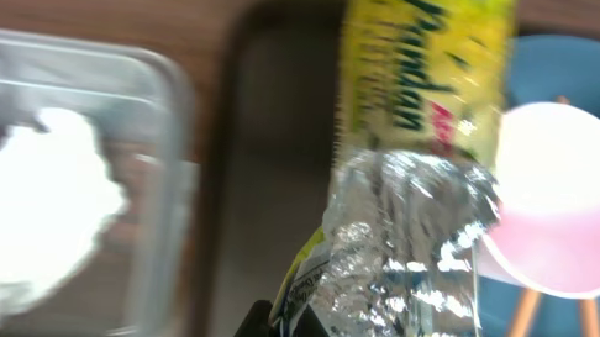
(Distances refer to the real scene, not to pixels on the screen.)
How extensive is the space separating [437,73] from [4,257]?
20.2cm

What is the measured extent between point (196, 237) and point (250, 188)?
4.1cm

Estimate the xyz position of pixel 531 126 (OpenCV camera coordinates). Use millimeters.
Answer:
(95, -17, 170)

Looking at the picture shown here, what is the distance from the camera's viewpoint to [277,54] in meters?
0.255

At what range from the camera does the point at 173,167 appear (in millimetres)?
227

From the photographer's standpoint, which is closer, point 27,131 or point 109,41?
point 27,131

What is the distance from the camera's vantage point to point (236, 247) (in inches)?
8.75

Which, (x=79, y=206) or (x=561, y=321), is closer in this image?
(x=79, y=206)

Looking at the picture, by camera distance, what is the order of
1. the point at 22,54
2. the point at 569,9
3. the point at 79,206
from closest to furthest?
the point at 22,54, the point at 79,206, the point at 569,9

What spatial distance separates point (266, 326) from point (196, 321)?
0.148m

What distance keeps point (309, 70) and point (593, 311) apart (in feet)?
0.642

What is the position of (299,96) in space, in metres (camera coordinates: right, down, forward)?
(-0.001, -0.044, 0.250)

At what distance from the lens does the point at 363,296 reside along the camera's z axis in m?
0.091

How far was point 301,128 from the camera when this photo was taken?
0.802 ft

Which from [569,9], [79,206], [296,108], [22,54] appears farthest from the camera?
[569,9]

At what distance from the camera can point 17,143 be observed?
20.0 cm

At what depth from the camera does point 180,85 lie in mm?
241

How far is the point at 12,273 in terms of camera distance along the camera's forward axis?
7.09 inches

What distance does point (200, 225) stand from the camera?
22.2cm

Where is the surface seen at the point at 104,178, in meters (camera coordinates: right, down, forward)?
(-0.104, 0.005, 0.206)

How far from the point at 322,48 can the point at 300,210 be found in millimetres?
106

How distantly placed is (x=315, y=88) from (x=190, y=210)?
107mm
